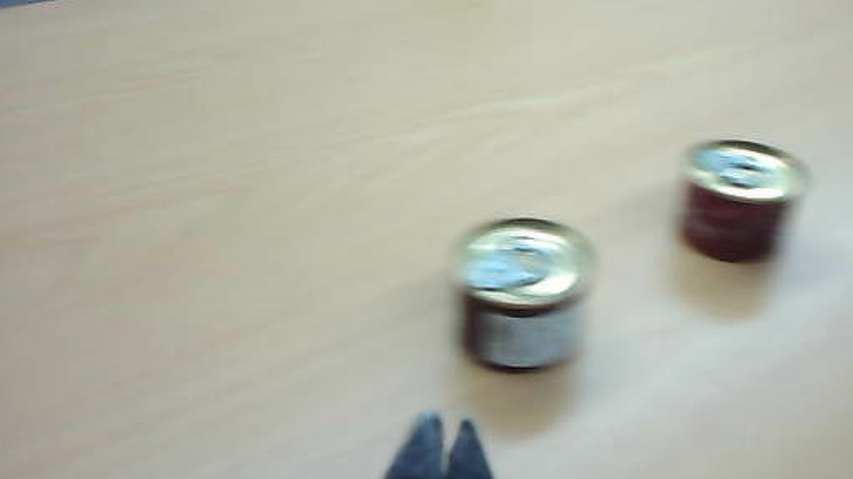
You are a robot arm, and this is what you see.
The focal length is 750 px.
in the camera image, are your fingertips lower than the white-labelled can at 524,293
yes

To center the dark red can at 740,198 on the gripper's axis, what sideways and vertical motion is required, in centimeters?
right by 10.9 cm, down by 11.3 cm

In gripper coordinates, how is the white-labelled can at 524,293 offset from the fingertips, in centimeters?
right by 0.9 cm, down by 11.2 cm, forward by 16.2 cm

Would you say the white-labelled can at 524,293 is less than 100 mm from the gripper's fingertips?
no

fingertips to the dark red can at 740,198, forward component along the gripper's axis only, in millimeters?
233 mm

